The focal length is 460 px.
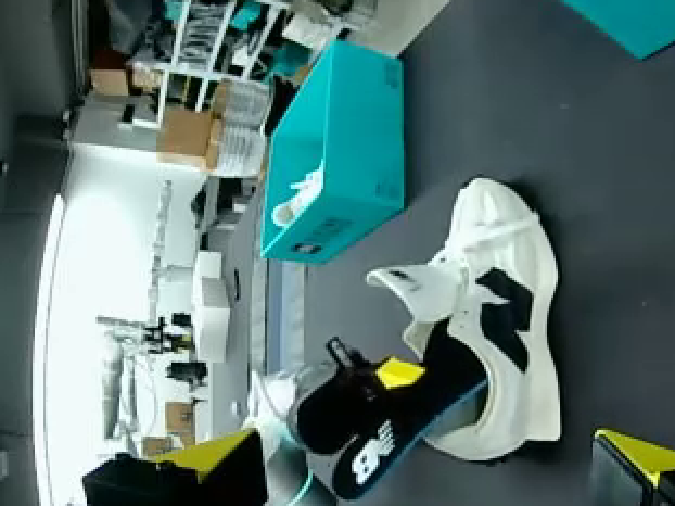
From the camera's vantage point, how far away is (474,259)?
411 mm

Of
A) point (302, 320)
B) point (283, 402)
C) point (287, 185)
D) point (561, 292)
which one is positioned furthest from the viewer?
point (302, 320)

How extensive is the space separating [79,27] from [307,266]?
4.407 meters

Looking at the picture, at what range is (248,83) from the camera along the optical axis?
315.4cm

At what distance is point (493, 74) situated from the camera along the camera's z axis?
1.752 feet

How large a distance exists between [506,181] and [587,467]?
322 millimetres

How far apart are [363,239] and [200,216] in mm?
4220

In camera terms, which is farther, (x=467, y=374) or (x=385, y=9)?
(x=385, y=9)

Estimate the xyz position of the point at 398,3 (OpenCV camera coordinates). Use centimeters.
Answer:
(34.3, -171.6, 278.3)

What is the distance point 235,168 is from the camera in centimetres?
303.5

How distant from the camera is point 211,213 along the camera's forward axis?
4017 millimetres

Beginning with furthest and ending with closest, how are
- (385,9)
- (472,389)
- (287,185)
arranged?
(385,9), (287,185), (472,389)

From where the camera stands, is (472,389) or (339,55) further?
(339,55)

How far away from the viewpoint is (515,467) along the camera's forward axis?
414 millimetres

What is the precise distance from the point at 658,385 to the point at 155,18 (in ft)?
13.055

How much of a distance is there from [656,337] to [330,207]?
19.84 inches

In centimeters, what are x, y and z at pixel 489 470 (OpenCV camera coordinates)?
(16.2, 24.4, 44.8)

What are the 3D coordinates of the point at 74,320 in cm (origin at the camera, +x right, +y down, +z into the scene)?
(-280.7, 65.2, 420.8)

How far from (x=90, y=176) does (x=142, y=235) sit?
98.0 cm

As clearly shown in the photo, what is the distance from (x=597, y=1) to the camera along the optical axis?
27.3cm

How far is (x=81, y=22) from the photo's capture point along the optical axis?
3681mm

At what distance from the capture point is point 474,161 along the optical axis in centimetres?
55.2
